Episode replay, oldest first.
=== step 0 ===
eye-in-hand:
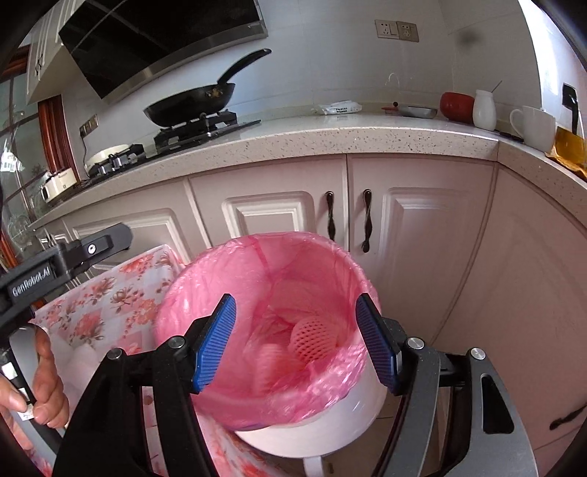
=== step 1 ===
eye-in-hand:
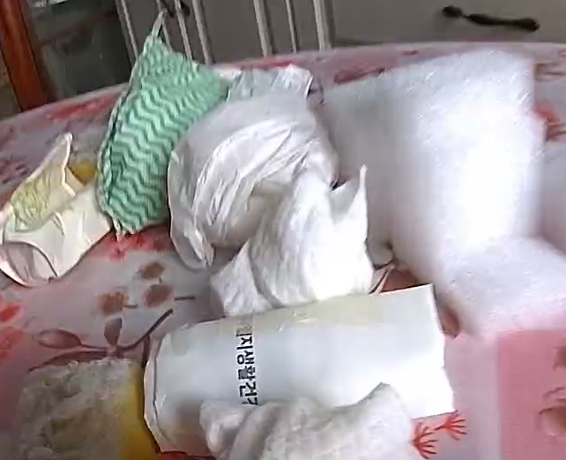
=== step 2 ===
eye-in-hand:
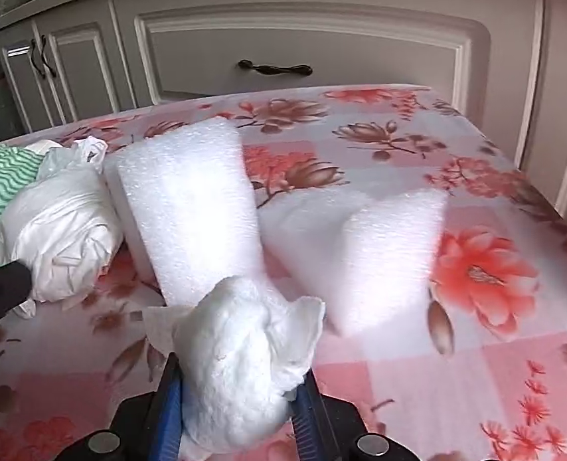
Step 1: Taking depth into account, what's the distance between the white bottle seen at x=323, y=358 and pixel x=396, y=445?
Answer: 3.8cm
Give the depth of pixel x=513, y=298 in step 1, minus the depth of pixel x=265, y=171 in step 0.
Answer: -18.5cm
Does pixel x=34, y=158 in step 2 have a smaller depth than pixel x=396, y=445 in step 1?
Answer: No
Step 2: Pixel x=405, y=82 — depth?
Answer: 48.9cm
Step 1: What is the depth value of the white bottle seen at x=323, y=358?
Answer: 15.7cm
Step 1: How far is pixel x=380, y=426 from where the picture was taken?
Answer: 12.5cm
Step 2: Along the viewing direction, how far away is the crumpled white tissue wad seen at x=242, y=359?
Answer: 10.2cm
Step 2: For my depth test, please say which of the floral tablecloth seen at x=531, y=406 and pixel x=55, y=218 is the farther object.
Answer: Pixel x=55, y=218
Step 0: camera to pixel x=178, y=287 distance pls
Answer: 25.7cm
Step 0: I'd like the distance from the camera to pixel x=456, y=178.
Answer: 31.2cm
